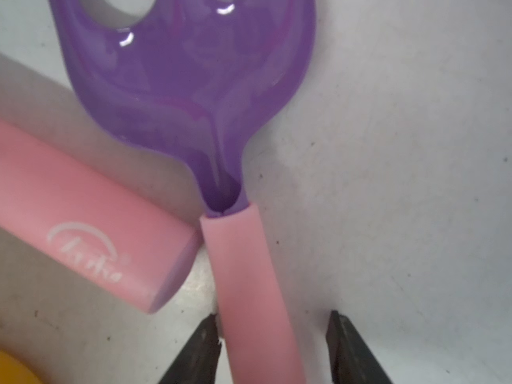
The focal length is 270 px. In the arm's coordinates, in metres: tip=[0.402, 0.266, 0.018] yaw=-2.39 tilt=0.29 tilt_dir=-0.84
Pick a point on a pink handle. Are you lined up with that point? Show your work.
Pink handle: at (251, 292)
Spot straight below the gripper: (278, 331)
Offset right in the image ≈ -0.008 m
Offset up in the image ≈ 0.025 m
Image right, in the arm's axes = (cos(yaw), sin(yaw)) = (cos(-2.39), sin(-2.39)) = (-0.731, -0.683)
Image up, in the arm's axes = (-sin(yaw), cos(yaw)) = (0.683, -0.731)
Move = offset right × image right + offset up × image up = -0.008 × (-0.731, -0.683) + 0.025 × (0.683, -0.731) = (0.023, -0.013) m
New position = tip + move = (0.402, 0.266) + (0.023, -0.013) = (0.425, 0.253) m
Length of the move = √(0.023² + (-0.013)²) = 0.026 m
Lined up (within 0.02 m)? 0.026 ≥ 0.02, so no
